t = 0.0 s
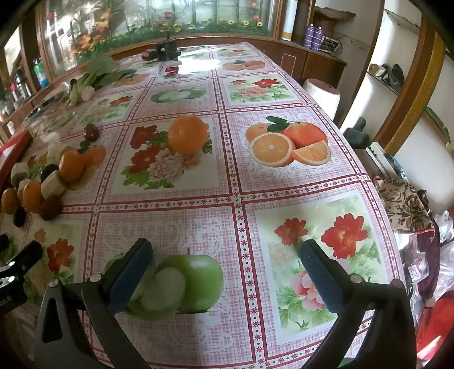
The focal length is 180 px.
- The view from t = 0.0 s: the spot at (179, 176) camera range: 0.14 m.
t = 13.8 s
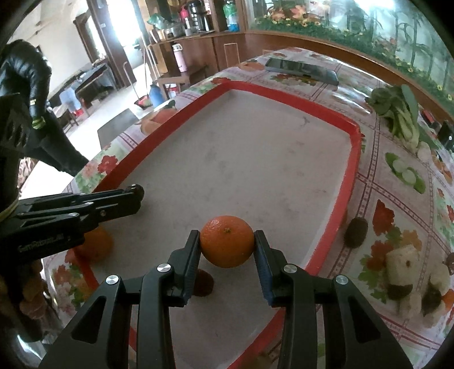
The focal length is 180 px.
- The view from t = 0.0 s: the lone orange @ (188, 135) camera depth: 0.14 m.
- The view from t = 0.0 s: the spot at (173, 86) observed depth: 0.25 m.
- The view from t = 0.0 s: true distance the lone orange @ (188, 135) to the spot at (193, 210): 0.06 m.
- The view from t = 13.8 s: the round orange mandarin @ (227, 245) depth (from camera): 0.10 m.
